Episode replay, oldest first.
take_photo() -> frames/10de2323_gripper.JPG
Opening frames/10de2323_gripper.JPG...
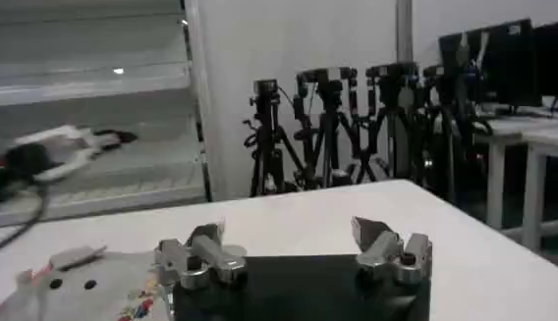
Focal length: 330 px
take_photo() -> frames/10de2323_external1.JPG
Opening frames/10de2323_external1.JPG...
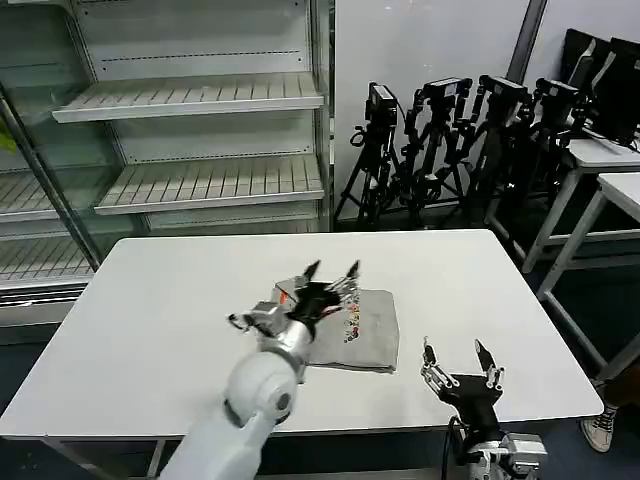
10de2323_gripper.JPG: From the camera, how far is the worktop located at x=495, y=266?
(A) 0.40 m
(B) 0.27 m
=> (A) 0.40 m
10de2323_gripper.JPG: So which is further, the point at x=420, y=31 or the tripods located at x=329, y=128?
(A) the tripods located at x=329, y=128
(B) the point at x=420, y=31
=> (B) the point at x=420, y=31
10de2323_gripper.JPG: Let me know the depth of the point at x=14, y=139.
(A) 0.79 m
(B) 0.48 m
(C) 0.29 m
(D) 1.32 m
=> (D) 1.32 m
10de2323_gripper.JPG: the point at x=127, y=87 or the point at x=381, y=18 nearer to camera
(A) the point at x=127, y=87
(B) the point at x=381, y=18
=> (A) the point at x=127, y=87
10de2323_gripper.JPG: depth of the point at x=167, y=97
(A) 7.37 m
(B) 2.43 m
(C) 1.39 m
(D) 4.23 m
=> (C) 1.39 m
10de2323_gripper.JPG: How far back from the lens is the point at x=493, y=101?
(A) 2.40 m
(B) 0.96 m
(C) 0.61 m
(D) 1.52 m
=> (D) 1.52 m
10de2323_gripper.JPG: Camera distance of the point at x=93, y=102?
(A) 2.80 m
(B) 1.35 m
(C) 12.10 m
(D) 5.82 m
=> (B) 1.35 m
